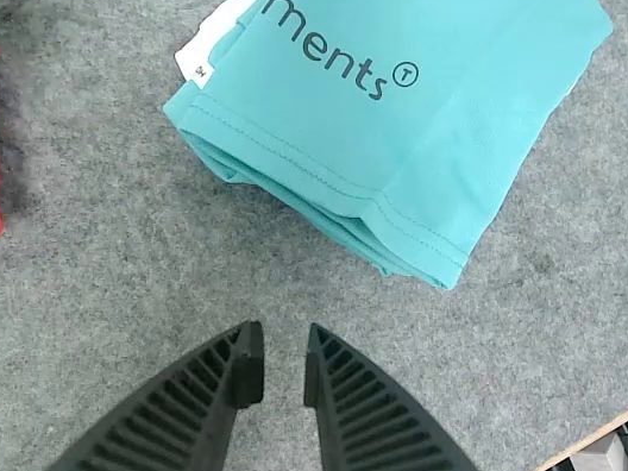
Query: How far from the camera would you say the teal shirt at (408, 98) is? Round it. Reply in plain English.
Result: The distance between the camera and the teal shirt at (408, 98) comes out to 24cm.
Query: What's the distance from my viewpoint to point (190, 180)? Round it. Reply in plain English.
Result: Relative to the camera, point (190, 180) sits at a depth of 28cm.
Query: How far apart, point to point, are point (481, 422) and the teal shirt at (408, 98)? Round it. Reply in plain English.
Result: The distance separating point (481, 422) and the teal shirt at (408, 98) is roughly 18cm.
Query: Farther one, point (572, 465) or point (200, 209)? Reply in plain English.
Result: Comparing point (572, 465) with point (200, 209), the object at greater depth is point (572, 465).
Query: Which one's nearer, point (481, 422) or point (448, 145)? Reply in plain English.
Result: The nearer to the camera, of point (481, 422) and point (448, 145), is point (448, 145).
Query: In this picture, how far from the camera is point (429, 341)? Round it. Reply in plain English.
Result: Point (429, 341) appears at a camera distance of 30cm.
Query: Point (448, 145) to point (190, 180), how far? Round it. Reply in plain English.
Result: In the real scene, point (448, 145) and point (190, 180) are separated by 13cm, point to point.
